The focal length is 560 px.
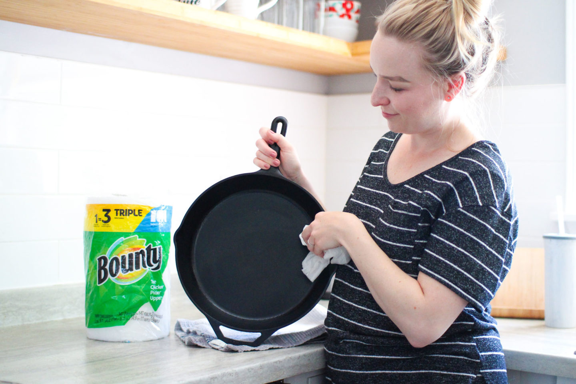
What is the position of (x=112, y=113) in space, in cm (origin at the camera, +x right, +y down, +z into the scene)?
(-43, -19, 139)

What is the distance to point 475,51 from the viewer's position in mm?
923

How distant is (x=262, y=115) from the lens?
1758mm

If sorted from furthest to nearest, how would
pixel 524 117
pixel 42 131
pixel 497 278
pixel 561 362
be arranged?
pixel 524 117
pixel 42 131
pixel 561 362
pixel 497 278

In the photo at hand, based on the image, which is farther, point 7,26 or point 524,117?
point 524,117

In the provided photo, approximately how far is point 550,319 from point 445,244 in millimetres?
605

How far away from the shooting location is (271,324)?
3.56 ft

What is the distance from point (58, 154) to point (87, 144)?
0.24 feet

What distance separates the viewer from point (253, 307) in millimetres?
1089

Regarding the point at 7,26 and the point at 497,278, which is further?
the point at 7,26

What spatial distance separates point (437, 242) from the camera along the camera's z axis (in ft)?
2.91

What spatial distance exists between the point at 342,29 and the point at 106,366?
1182mm

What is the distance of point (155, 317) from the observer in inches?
43.8

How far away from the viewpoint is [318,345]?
1084 mm

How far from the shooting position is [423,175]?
0.97 m

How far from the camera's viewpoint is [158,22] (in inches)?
48.1

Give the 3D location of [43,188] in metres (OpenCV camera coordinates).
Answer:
(-0.55, -0.01, 1.28)

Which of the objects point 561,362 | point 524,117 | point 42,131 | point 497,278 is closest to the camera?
point 497,278

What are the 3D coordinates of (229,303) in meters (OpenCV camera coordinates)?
(-0.11, 0.22, 1.09)

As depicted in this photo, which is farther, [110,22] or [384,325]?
[110,22]

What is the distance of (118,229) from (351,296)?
1.52 ft

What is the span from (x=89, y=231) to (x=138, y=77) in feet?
1.63

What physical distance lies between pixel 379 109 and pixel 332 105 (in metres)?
0.19
